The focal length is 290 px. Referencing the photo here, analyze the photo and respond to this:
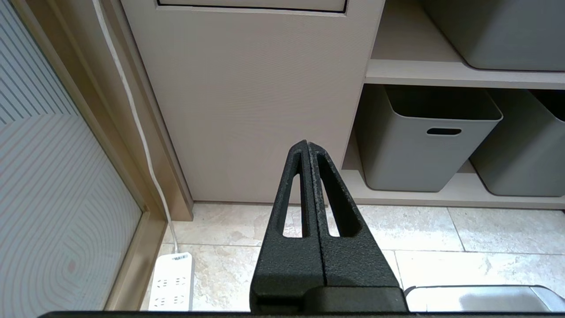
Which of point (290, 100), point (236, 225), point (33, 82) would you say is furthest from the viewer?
point (236, 225)

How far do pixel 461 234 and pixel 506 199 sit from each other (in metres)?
0.193

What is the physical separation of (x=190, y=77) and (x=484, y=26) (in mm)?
553

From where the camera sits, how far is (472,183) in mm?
902

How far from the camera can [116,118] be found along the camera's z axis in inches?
21.26

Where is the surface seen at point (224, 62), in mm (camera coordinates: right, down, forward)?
(-102, -176, 517)

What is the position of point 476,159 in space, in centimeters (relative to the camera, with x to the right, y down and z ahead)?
(63.0, -0.7, 92.2)

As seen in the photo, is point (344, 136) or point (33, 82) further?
point (344, 136)

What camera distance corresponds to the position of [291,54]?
1.658 ft

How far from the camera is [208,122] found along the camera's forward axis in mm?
626

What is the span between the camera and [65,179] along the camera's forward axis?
0.461m

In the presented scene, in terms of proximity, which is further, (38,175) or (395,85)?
(395,85)

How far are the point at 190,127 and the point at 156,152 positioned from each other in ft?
0.297

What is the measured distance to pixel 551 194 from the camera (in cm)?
85.2

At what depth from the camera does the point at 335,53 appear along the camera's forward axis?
0.503 meters

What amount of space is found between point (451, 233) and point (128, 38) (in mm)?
920

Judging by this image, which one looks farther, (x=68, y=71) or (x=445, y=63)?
(x=445, y=63)

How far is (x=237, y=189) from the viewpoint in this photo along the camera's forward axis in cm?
81.7

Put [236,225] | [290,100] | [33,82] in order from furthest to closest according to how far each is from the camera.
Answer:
[236,225], [290,100], [33,82]

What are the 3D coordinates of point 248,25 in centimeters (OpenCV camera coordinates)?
(-5.3, -22.0, 46.9)

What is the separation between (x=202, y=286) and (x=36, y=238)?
0.405 metres

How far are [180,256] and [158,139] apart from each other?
323mm

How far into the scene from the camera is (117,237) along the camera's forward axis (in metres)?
0.616
